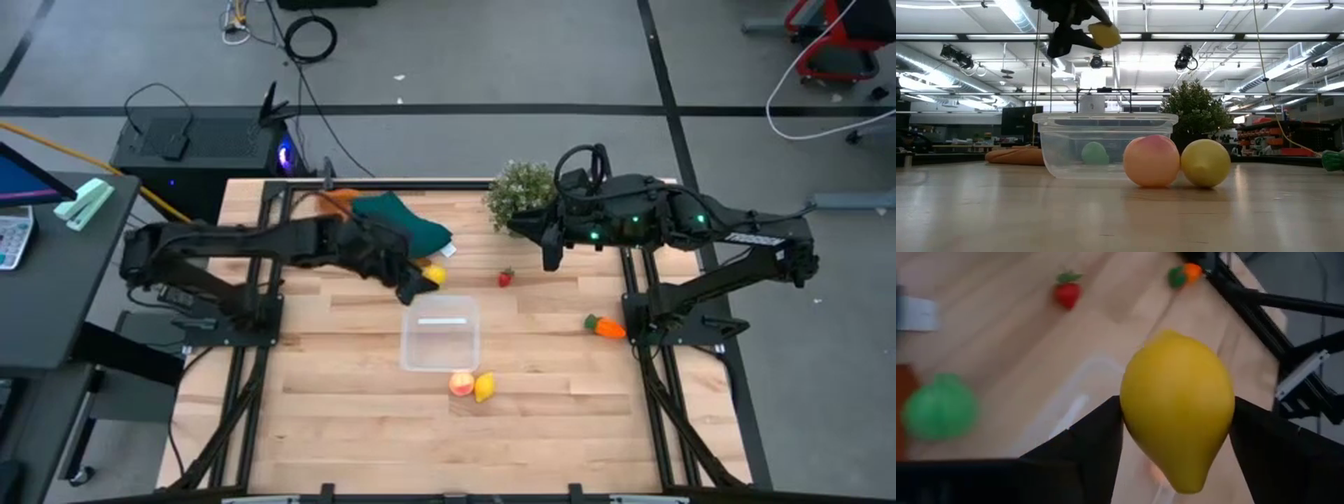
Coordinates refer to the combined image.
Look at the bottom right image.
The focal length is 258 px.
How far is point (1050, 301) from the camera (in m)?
0.346
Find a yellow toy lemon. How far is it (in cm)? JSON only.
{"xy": [1175, 407], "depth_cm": 8.4}
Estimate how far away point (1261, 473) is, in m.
0.078
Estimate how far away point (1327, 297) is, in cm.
331.1
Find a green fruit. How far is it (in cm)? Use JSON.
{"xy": [940, 407], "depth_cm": 21.0}
